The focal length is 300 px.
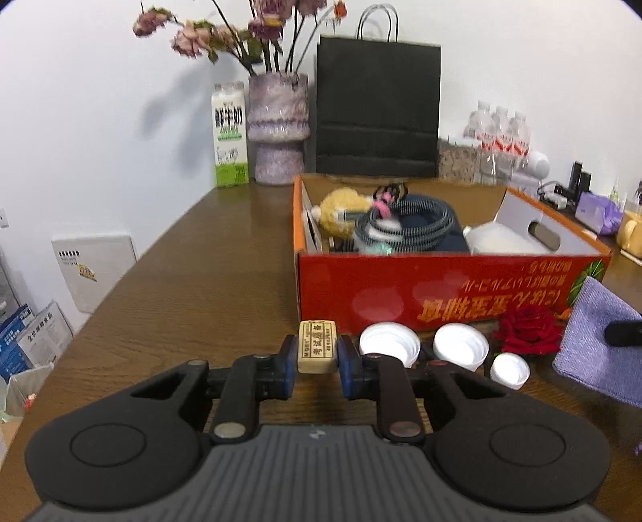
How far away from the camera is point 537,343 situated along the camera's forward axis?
17.7 cm

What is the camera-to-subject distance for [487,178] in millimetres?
588

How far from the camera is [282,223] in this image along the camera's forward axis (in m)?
0.427

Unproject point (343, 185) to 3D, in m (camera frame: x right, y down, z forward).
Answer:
(0.032, -0.111, 0.387)

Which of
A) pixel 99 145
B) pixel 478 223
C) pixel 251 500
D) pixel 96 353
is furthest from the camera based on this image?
pixel 99 145

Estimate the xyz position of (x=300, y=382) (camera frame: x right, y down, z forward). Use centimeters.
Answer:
(-1.2, 7.5, 18.8)

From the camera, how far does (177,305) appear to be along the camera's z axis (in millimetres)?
257

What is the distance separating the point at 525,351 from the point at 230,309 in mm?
245

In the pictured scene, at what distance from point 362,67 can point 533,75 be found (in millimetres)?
527

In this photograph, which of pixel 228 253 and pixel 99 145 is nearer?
pixel 228 253

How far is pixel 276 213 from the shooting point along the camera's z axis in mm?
463

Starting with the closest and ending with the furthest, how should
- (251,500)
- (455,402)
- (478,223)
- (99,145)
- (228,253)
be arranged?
(251,500), (455,402), (228,253), (478,223), (99,145)

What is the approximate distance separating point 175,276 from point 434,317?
0.261 m

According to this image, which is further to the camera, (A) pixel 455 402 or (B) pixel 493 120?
(B) pixel 493 120

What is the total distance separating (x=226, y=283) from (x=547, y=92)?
0.945m

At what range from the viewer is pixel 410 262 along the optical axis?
0.613ft

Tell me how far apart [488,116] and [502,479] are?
0.799m

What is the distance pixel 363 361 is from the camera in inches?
4.11

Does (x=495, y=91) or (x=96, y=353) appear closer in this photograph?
(x=96, y=353)

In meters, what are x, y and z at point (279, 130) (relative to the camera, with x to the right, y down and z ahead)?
(-0.079, -0.278, 0.553)

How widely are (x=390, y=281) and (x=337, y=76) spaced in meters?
0.507

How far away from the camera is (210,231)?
0.406m

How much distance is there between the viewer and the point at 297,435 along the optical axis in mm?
58
